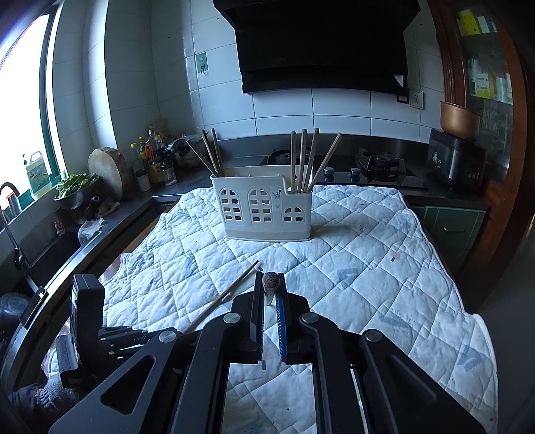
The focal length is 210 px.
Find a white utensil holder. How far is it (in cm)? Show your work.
Location: (259, 208)
Edge pixels: (218, 205), (311, 202)
Size in pixels = √((311 - 218)² + (205 - 202)²) = 93 px
True size ≈ 18.3 cm
Distance from the camera = focal length × true size / size in pixels = 210 × 18.3 / 93 = 41.3 cm
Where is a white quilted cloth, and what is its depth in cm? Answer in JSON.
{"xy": [368, 268], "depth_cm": 32.9}
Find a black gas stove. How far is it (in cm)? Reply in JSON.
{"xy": [368, 168], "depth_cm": 77.8}
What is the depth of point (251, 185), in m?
0.363
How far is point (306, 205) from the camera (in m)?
0.376
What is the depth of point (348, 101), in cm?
88.8
